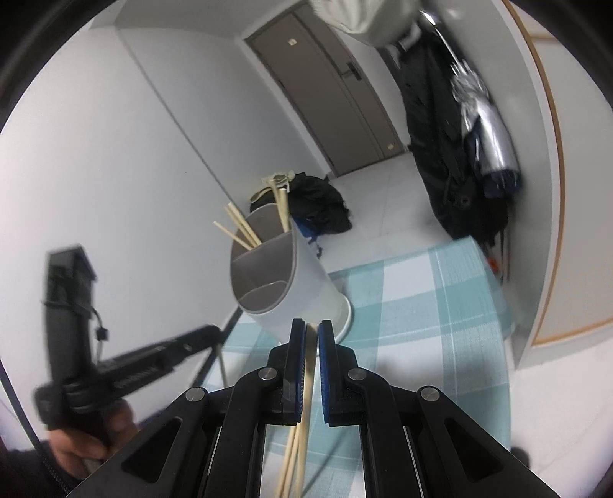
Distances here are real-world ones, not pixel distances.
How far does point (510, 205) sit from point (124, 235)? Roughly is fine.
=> 134 cm
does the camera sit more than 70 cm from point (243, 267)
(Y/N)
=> N
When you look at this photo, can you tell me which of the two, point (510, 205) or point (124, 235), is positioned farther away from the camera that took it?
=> point (124, 235)
